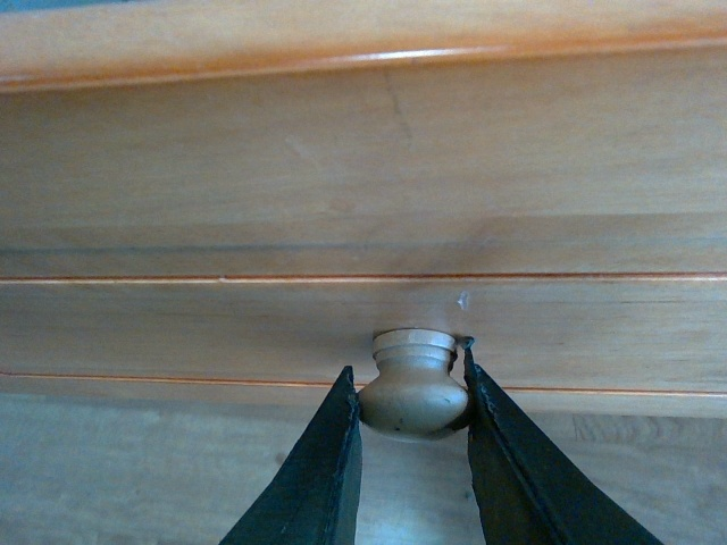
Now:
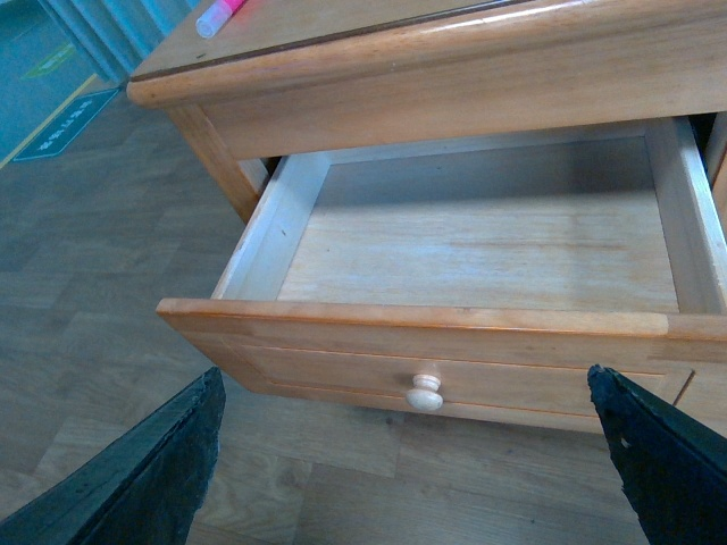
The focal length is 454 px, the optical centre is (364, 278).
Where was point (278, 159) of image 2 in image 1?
out of view
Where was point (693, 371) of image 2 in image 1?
out of view
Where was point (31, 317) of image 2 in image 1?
out of view
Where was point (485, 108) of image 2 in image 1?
out of view
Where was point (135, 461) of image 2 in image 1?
on the gripper
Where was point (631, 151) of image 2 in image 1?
out of view
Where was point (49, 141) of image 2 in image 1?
out of view
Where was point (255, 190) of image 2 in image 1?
out of view
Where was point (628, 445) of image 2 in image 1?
on the gripper
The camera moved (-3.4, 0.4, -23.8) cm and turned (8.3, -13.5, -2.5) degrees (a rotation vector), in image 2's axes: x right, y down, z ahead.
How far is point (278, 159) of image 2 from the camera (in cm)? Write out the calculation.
In image 1: out of view, so can't triangulate
Depth ~ 45.8 cm
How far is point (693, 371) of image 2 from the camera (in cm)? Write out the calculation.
In image 1: out of view, so can't triangulate
Depth ~ 23.0 cm
